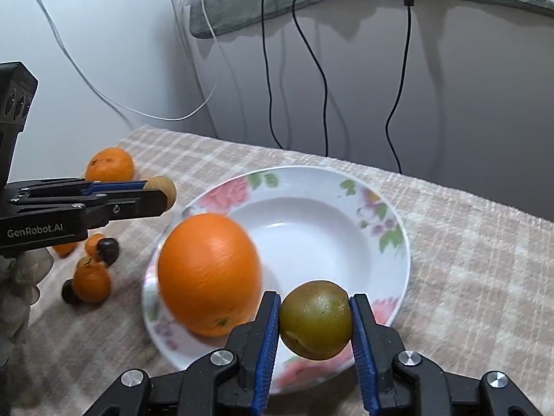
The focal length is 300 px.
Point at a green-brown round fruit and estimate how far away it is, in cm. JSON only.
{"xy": [317, 320], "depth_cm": 10.4}
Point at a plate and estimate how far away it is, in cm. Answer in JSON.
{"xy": [310, 182], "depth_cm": 23.7}
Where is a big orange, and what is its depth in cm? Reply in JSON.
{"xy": [208, 274], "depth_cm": 14.3}
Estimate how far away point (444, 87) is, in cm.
34.3
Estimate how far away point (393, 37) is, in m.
0.328
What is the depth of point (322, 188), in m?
0.232
